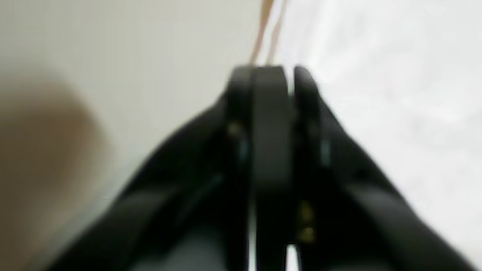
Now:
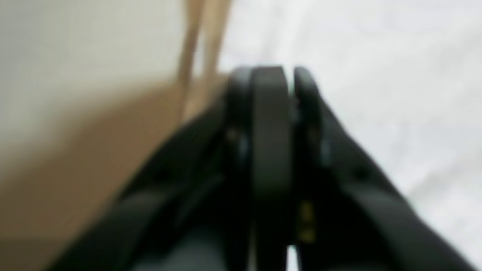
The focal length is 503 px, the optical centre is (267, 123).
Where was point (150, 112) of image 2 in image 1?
hidden
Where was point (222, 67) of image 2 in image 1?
hidden
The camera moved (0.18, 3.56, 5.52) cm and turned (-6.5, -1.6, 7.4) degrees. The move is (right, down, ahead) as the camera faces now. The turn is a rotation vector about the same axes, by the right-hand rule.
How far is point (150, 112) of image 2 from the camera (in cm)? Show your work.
Match in image 1: hidden, so can't triangulate
Depth ~ 13.2 cm
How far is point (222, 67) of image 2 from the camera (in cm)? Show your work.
Match in image 1: hidden, so can't triangulate
Depth ~ 13.4 cm
